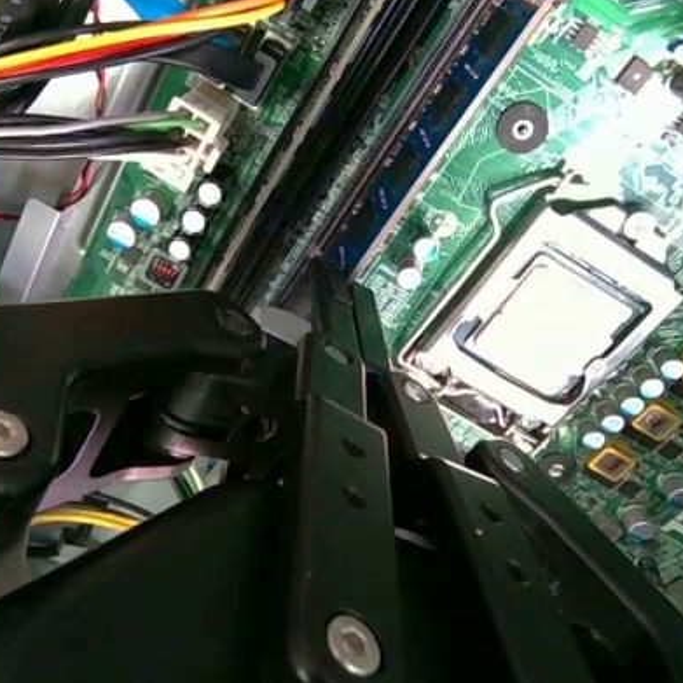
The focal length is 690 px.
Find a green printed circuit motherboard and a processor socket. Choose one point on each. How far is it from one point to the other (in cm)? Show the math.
Green printed circuit motherboard: pixel (584, 201), depth ≈ 17.1 cm
Processor socket: pixel (559, 304), depth ≈ 18.1 cm
Offset in the image plane ≈ 2.5 cm
Depth offset = 18.1 − 17.1 = 1.0 cm
Straight-line distance = √(offset in the image plane² + depth offset²) = √(2.5² + 1.0²) = 2.7 cm
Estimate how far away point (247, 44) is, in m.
0.146
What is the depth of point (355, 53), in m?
0.154
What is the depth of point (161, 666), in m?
0.062
